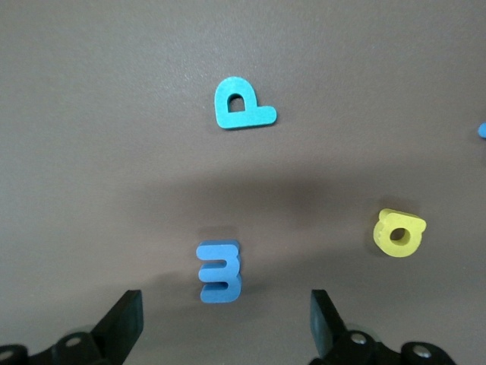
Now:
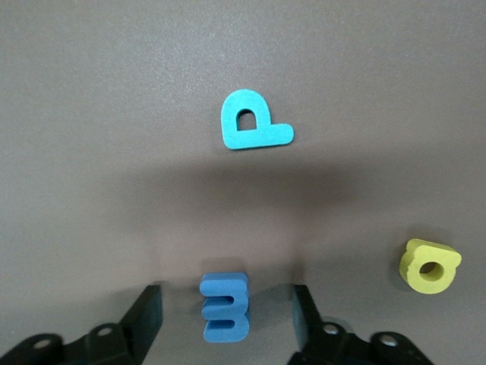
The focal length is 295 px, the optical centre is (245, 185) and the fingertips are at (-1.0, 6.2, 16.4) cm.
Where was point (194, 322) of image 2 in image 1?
[192, 286]
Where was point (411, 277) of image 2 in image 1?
[382, 242]
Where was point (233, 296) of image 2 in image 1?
[226, 260]
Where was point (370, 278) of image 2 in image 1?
[347, 245]
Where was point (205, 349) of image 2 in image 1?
[202, 310]
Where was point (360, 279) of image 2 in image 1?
[339, 246]
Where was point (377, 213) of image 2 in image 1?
[352, 186]
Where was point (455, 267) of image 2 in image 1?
[420, 232]
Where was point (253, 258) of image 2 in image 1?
[243, 226]
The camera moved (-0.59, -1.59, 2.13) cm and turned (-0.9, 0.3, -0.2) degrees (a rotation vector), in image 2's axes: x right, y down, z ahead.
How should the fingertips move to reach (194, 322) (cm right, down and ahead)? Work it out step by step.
Same point in image 1: (192, 286)
Lens distortion: small
Corrected for the turn = (192, 286) rotated by (0.9, -0.3, 0.2) degrees = (190, 281)
Shift in y = 281 - 322 = -41 px
Pixels from centre = 281 - 185 = 96 px
Depth = (focal length × move down - pixels from centre × move ahead) / shift = (295 × (-1.59) - 96 × 2.13) / (-41) = (-469.05 - 204.48) / (-41) = -673.53 / (-41) = 16.4 cm
Right of the camera = (x - centre x) × depth / focal length = (194 - 245) × 16.4 / 295 = -2.8 cm
Down from the camera = (y - centre y) × depth / focal length = (322 - 185) × 16.4 / 295 = 7.6 cm
Offset = (right, down, depth) - fingertips = (-2.8, 7.6, 16.4) - (-1.0, 6.2, 16.4) = (-1.8, 1.4, 0.0) cm
Between the fingers? maybe
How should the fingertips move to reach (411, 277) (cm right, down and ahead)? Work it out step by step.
Same point in image 1: (382, 242)
Lens distortion: small
Corrected for the turn = (382, 242) rotated by (0.9, -0.3, 0.2) degrees = (380, 238)
Shift in y = 238 - 277 = -39 px
Pixels from centre = 238 - 185 = 53 px
Depth = (focal length × move down - pixels from centre × move ahead) / shift = (295 × (-1.59) - 53 × 2.13) / (-39) = (-469.05 - 112.89) / (-39) = -581.94 / (-39) = 14.9 cm
Right of the camera = (x - centre x) × depth / focal length = (411 - 245) × 14.9 / 295 = 8.4 cm
Down from the camera = (y - centre y) × depth / focal length = (277 - 185) × 14.9 / 295 = 4.6 cm
Offset = (right, down, depth) - fingertips = (8.4, 4.6, 14.9) - (-1.0, 6.2, 16.4) = (9.4, -1.6, -1.5) cm
Between the fingers? no
